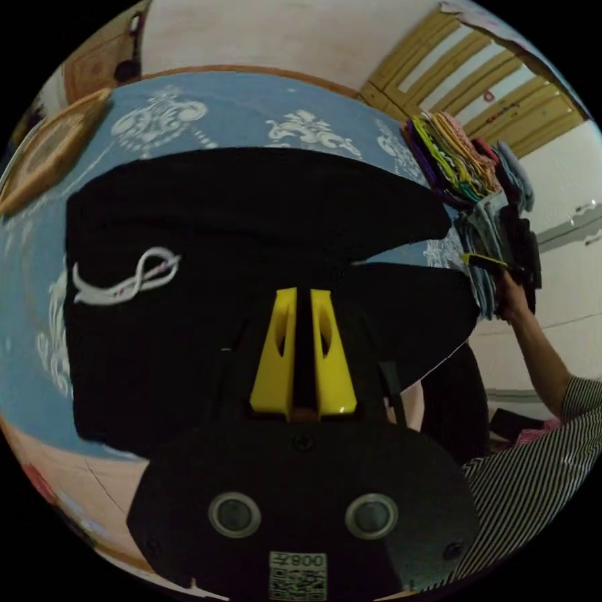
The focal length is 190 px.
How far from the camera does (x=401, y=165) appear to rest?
0.48 m

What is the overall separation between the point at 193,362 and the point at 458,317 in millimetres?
602

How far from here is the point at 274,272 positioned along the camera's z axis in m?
0.25

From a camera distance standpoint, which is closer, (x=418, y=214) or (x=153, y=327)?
(x=153, y=327)

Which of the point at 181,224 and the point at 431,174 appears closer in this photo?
the point at 181,224

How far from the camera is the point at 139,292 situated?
7.08 inches

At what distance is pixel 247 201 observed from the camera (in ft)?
0.82

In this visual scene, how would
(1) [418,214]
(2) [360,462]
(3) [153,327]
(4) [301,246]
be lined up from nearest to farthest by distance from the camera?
(2) [360,462], (3) [153,327], (4) [301,246], (1) [418,214]

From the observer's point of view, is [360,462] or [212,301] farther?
[212,301]

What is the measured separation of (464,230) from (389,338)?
0.58 metres

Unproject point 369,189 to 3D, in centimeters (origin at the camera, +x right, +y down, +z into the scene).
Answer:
(15.2, -24.9, 36.4)

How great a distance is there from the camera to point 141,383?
169 mm

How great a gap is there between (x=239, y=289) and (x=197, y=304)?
2.14 inches

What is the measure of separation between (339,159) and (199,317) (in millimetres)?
411

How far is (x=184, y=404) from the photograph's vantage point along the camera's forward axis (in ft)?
0.60

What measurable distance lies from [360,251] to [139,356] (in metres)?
0.37

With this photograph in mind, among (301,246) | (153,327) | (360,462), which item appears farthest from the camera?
(301,246)

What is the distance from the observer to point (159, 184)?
0.19 metres

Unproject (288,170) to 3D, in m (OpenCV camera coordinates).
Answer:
(-0.023, -0.232, 0.293)

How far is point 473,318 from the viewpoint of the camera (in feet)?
1.49

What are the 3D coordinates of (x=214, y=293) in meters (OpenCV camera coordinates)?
(-0.105, -0.009, 0.215)

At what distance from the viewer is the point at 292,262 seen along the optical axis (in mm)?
261

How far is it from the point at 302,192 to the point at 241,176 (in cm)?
10.5
